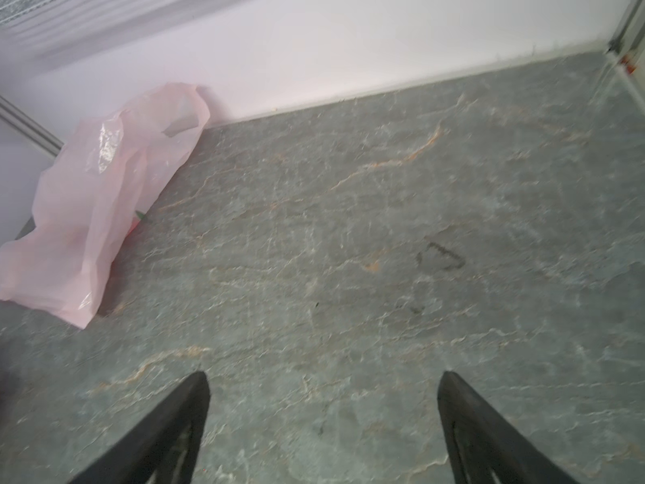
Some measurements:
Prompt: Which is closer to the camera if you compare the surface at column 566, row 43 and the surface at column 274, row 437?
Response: The surface at column 274, row 437.

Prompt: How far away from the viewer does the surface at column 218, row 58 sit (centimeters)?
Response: 48.2 centimeters.

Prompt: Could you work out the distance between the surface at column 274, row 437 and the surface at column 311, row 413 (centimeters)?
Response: 4.2 centimeters.

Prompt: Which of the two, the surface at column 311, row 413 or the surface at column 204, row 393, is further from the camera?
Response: The surface at column 311, row 413.

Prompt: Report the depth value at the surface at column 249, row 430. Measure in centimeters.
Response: 28.0 centimeters.

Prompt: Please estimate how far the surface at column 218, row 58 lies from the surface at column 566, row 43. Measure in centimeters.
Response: 56.0 centimeters.

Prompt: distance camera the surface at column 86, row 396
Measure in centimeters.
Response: 35.7 centimeters.

